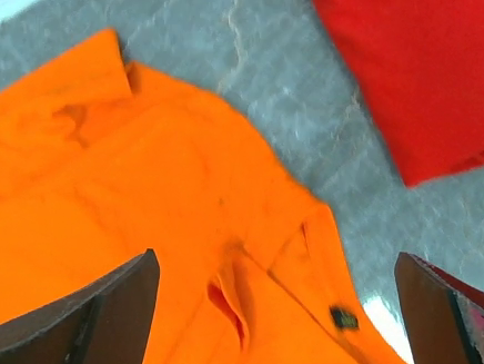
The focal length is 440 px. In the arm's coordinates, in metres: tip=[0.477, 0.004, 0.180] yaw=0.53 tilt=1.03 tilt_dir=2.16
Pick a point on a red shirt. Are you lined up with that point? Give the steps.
Red shirt: pixel (462, 36)
Where the gripper would land if it went straight down: (298, 270)
Gap right in the picture ~ 0.115 m
Gap up in the picture ~ 0.157 m
Picture right, in the arm's axes = (cos(yaw), sin(yaw)) = (cos(0.53), sin(0.53)) = (0.863, 0.506)
Picture up, in the arm's axes = (-sin(yaw), cos(yaw)) = (-0.506, 0.863)
Move = gap right * picture right + gap up * picture up = 0.115 * (0.863, 0.506) + 0.157 * (-0.506, 0.863) = (0.020, 0.194) m
New position = tip + move = (0.477, 0.004) + (0.020, 0.194) = (0.497, 0.198) m
Length of the move = sqrt(0.020**2 + 0.194**2) = 0.195 m
Lined up (within 0.02 m)? 0.195 >= 0.02, so no
